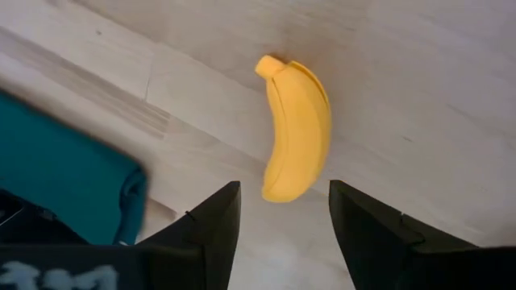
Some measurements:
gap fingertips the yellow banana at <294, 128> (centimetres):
5.0
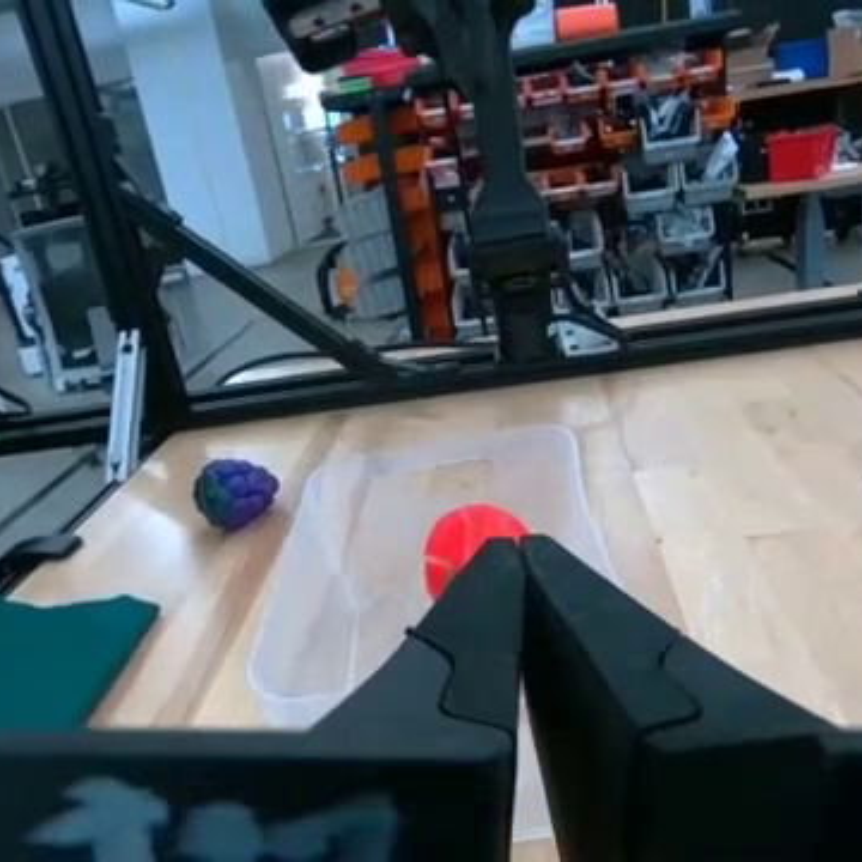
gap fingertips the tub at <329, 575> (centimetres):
36.5
